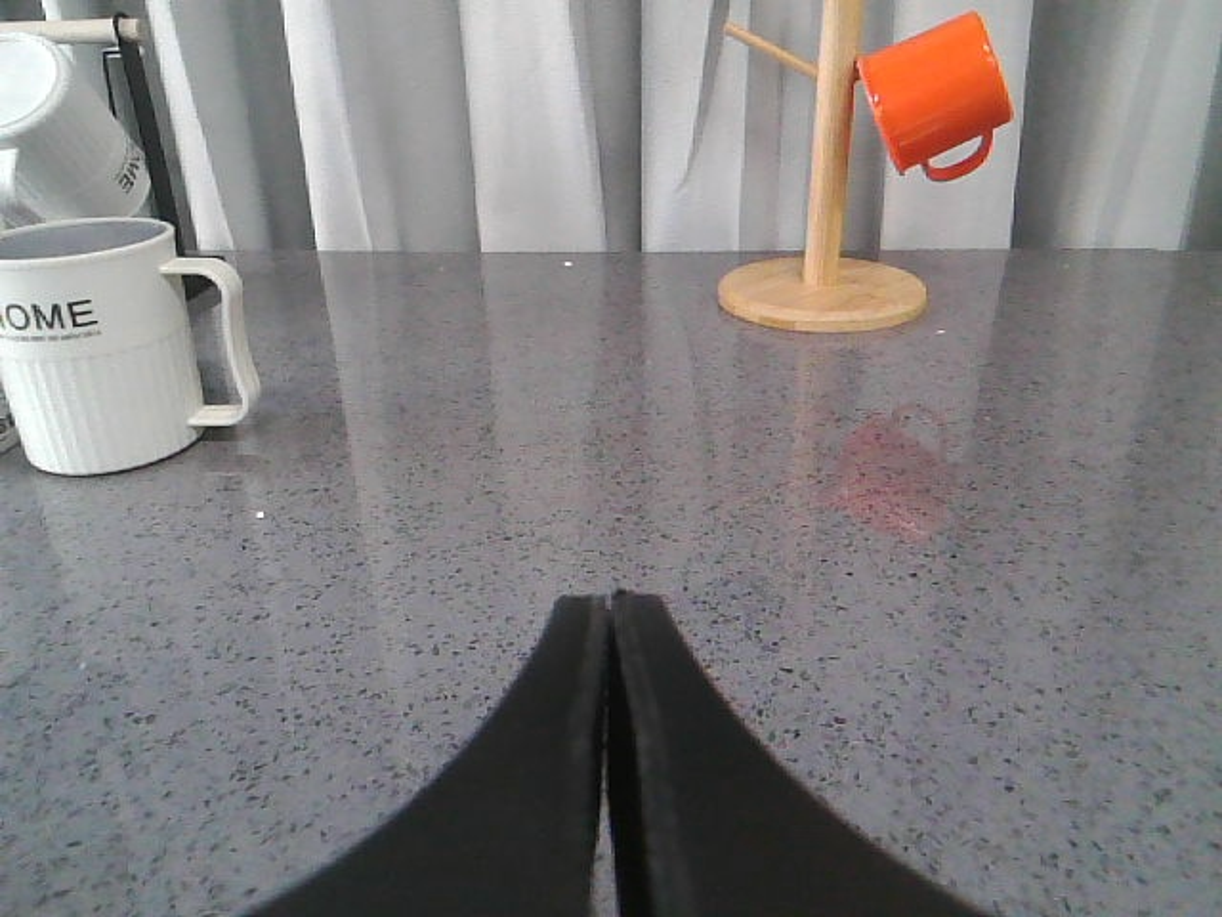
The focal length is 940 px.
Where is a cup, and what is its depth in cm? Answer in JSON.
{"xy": [100, 371], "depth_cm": 39.6}
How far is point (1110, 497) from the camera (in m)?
0.381
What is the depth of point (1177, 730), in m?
0.265
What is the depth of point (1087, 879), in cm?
22.3
